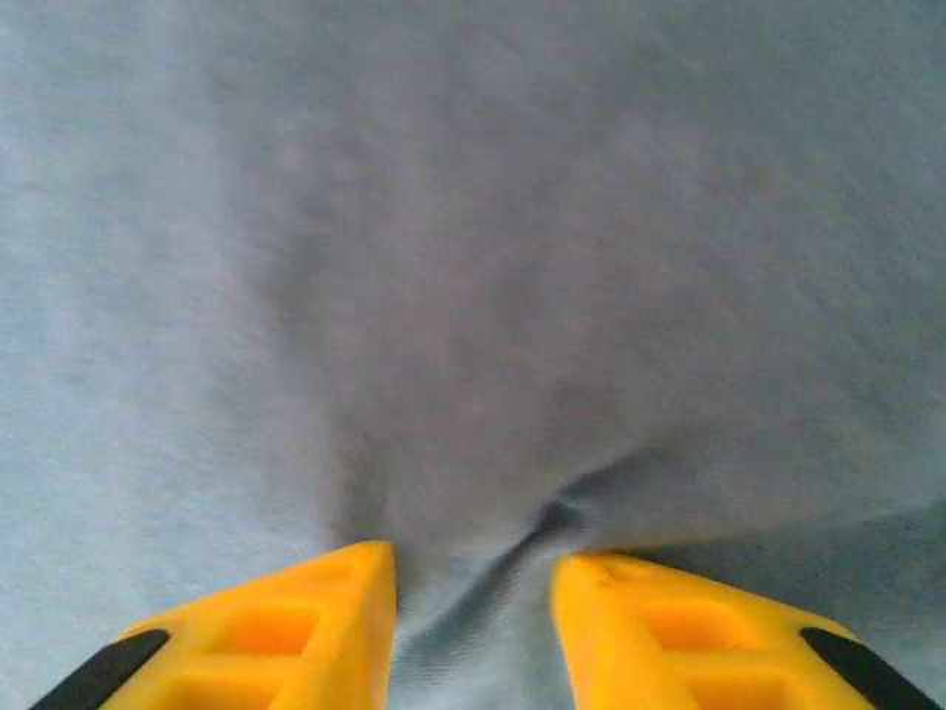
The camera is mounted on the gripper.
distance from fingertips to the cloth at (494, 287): 5 cm
